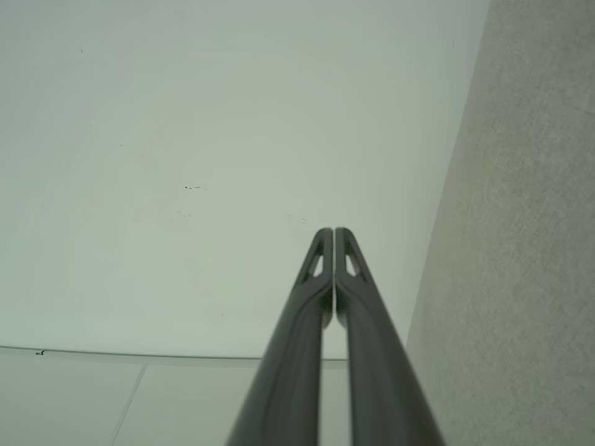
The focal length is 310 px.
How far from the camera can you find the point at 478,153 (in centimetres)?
28.3

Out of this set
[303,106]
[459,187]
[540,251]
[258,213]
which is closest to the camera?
[540,251]

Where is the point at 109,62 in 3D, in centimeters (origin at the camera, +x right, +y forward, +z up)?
(-35.4, 59.1, 30.2)

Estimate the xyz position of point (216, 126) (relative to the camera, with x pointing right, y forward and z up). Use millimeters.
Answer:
(-164, 632, 197)

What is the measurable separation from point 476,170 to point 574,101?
13.3 cm

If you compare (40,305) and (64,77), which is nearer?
(64,77)

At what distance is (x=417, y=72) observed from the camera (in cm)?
51.0

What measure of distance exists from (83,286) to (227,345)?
0.472m

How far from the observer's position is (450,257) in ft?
1.180

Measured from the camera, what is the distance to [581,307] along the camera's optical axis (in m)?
0.151

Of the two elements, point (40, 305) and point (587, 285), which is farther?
point (40, 305)

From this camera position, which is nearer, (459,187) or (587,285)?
(587,285)

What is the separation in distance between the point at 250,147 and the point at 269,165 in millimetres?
54

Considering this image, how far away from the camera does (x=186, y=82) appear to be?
1.933 ft

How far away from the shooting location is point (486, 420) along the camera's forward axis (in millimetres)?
256

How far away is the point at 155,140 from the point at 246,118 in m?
0.209

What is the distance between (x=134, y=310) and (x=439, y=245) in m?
0.958

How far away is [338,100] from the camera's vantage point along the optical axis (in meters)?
0.561

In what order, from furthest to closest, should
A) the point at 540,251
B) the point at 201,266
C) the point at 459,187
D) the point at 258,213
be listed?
the point at 201,266 → the point at 258,213 → the point at 459,187 → the point at 540,251

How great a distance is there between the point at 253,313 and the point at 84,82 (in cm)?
70.1

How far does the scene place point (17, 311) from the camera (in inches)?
42.14

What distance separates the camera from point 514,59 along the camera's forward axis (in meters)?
0.222

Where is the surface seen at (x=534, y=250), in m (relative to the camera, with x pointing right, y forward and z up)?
(0.165, 0.193, -0.019)
